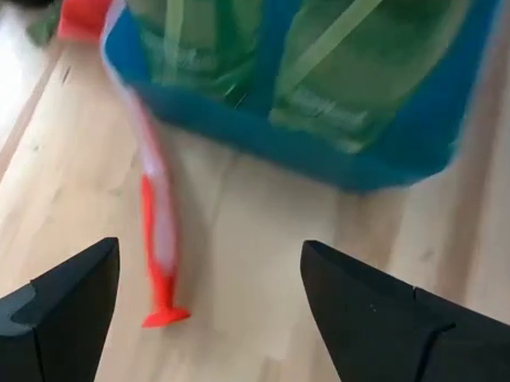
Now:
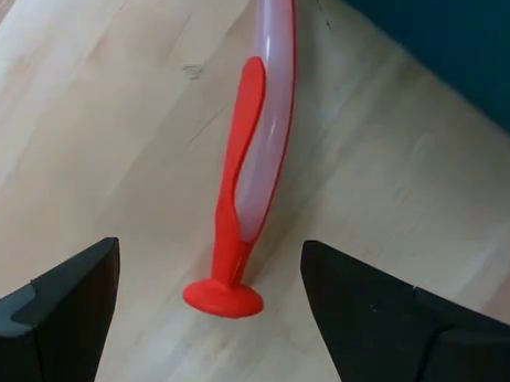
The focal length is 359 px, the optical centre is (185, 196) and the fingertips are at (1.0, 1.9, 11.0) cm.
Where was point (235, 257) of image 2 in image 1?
[165, 287]
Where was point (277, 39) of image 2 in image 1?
[153, 161]
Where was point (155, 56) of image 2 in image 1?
[90, 190]
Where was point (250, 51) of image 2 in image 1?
[141, 172]
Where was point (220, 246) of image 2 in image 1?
[154, 283]
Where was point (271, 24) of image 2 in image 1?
[149, 155]
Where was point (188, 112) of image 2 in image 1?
[118, 215]
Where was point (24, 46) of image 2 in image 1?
[11, 207]
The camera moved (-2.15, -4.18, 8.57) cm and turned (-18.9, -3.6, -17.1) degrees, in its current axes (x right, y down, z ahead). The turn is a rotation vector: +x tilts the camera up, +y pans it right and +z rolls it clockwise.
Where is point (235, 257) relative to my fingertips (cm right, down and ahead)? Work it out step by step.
Match in image 1: (165, 287)
Lens distortion: small
Corrected for the turn = (165, 287) rotated by (18.9, 3.6, 17.1) degrees = (180, 162)
Shift in y = 162 − 257 = -95 px
Pixels from centre = 162 − 196 = -34 px
Depth = (focal length × move down − pixels from centre × move ahead) ÷ shift = (359 × (-4.18) − (-34) × 8.57) ÷ (-95) = (-1500.62 − (-291.38)) ÷ (-95) = -1209.24 ÷ (-95) = 12.7 cm
Right of the camera = (x − centre x) × depth ÷ focal length = (235 − 185) × 12.7 ÷ 359 = 1.8 cm
Down from the camera = (y − centre y) × depth ÷ focal length = (257 − 196) × 12.7 ÷ 359 = 2.2 cm
Offset = (right, down, depth) − fingertips = (1.8, 2.2, 12.7) − (1.0, 1.9, 11.0) = (0.8, 0.3, 1.7) cm
Between the fingers? no
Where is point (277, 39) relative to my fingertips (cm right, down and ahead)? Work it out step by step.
Match in image 1: (153, 161)
Lens distortion: small
Corrected for the turn = (153, 161) rotated by (18.9, 3.6, 17.1) degrees = (205, 29)
Shift in x = 205 − 277 = -72 px
Pixels from centre = 205 − 185 = 20 px
Depth = (focal length × move right − pixels from centre × move ahead) ÷ shift = (359 × (-2.15) − 20 × 8.57) ÷ (-72) = (-771.85 − 171.4) ÷ (-72) = -943.25 ÷ (-72) = 13.1 cm
Right of the camera = (x − centre x) × depth ÷ focal length = (277 − 185) × 13.1 ÷ 359 = 3.4 cm
Down from the camera = (y − centre y) × depth ÷ focal length = (39 − 196) × 13.1 ÷ 359 = -5.7 cm
Offset = (right, down, depth) − fingertips = (3.4, -5.7, 13.1) − (1.0, 1.9, 11.0) = (2.4, -7.6, 2.1) cm
Between the fingers? no
